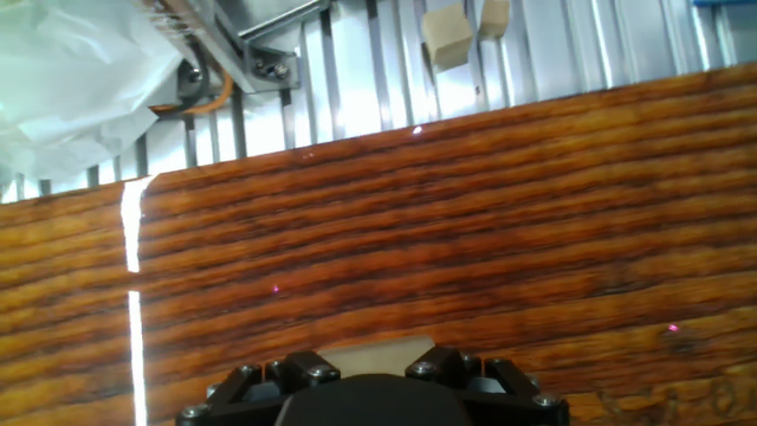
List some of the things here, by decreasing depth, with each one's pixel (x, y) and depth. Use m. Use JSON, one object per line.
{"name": "metal bracket", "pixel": [272, 70], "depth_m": 0.421}
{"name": "white plastic bag", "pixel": [78, 78], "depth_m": 0.344}

